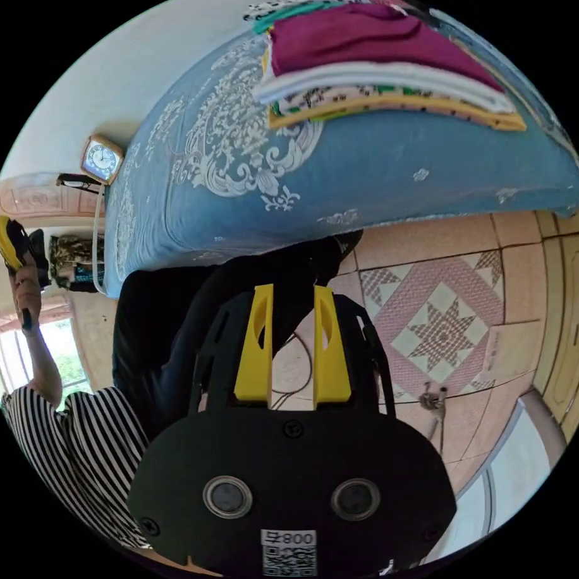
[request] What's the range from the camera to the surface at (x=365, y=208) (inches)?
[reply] Looks like 9.2 in.
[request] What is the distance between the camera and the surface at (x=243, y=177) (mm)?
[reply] Around 215 mm.
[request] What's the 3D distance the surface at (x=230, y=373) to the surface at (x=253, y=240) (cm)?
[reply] About 33.2 cm apart.
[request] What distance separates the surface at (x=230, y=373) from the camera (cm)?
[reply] I'd say 6.5 cm.
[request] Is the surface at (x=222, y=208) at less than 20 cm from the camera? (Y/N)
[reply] N
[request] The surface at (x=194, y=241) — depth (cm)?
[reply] Looks like 33.9 cm.
